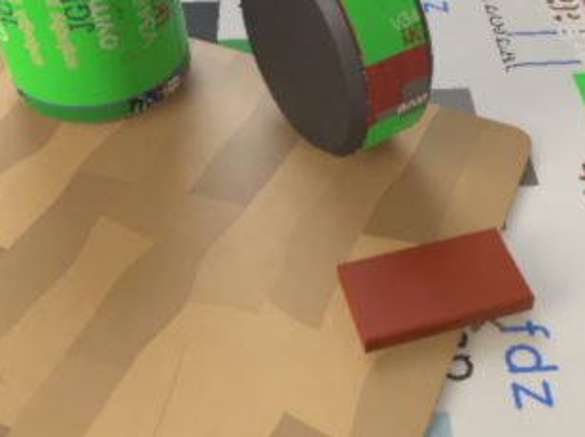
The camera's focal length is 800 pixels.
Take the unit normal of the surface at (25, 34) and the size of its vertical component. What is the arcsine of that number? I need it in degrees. 0
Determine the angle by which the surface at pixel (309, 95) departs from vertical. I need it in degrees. 0
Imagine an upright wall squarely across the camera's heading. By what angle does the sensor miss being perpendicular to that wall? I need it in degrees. 41
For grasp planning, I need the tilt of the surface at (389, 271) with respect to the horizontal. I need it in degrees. 0
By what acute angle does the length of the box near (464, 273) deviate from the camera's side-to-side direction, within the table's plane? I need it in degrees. 14
